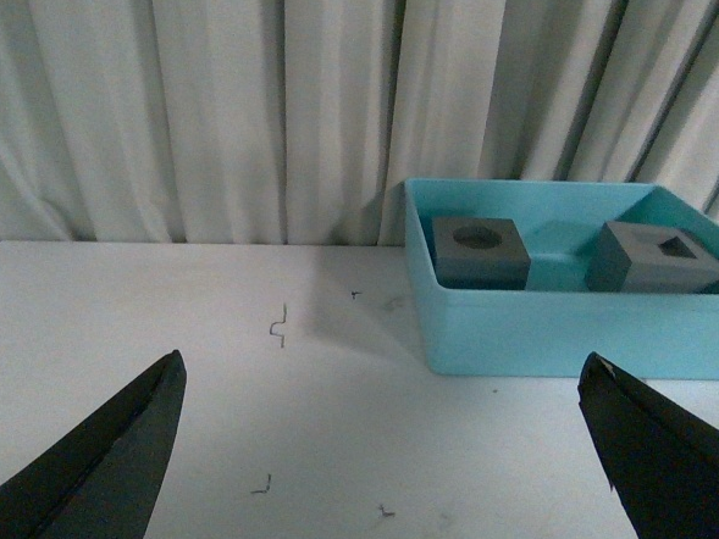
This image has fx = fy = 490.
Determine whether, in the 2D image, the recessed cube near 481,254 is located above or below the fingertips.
Above.
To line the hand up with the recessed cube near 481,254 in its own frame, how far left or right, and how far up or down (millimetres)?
144 mm to the right and 170 mm down.
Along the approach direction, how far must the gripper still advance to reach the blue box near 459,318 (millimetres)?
253 mm.
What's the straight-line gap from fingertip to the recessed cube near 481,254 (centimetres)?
40.7 cm.
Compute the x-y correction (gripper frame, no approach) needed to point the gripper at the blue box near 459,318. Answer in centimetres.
10.3 cm to the right and 18.3 cm down.
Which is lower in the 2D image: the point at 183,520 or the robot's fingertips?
The point at 183,520.
